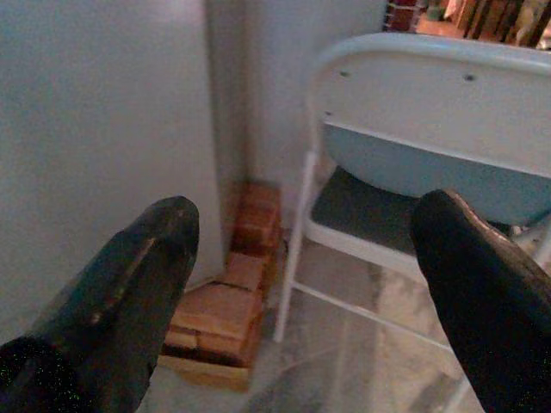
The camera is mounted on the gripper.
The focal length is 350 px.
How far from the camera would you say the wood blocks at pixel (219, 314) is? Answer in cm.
74.8cm
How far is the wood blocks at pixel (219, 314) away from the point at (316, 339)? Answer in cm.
29.6cm
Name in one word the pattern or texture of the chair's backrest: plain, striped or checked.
Plain
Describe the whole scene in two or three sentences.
A metal chair with a pale frame and a dark seat stands on a greyish floor at the right. To its left, reddish-brown brick-like blocks lie along the base of a pale wall or panel. Two dark gripper fingers reach in from the lower corners.
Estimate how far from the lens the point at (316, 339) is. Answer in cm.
90.1cm
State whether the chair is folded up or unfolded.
Unfolded
